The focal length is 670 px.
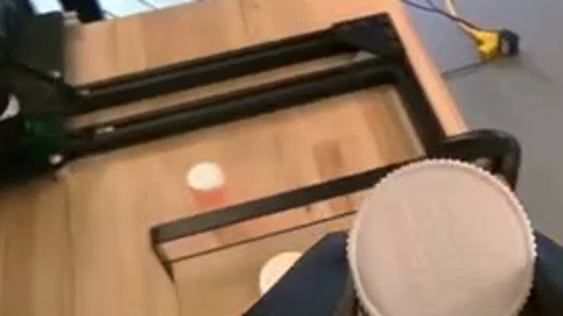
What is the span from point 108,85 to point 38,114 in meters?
0.070

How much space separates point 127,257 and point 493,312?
1.638ft

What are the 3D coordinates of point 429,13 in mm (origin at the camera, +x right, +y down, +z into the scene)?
(439, -428, 1933)

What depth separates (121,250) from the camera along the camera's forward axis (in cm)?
56.2

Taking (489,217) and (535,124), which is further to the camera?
(535,124)

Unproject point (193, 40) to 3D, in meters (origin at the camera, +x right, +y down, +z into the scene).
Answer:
(-0.088, -0.122, 0.706)

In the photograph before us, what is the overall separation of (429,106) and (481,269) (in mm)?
517

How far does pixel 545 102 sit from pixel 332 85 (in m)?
1.234

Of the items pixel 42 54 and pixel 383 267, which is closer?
pixel 383 267

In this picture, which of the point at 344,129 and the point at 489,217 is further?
the point at 344,129

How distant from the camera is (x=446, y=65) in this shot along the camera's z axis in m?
1.803

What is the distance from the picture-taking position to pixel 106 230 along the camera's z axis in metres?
0.577

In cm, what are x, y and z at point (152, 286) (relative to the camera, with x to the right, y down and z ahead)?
(-9.7, 9.9, 53.8)

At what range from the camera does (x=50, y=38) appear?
2.289ft

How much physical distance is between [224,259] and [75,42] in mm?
317

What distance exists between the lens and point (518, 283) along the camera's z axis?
8.5 cm

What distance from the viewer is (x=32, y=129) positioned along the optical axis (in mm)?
609

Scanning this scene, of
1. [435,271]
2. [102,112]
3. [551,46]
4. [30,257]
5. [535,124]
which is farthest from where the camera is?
[551,46]

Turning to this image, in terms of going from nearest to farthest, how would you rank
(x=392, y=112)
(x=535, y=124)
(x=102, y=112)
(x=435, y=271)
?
(x=435, y=271)
(x=392, y=112)
(x=102, y=112)
(x=535, y=124)

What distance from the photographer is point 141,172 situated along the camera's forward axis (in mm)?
609

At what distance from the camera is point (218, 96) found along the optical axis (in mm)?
629

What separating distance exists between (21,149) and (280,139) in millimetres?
221

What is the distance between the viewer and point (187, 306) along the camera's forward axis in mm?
521
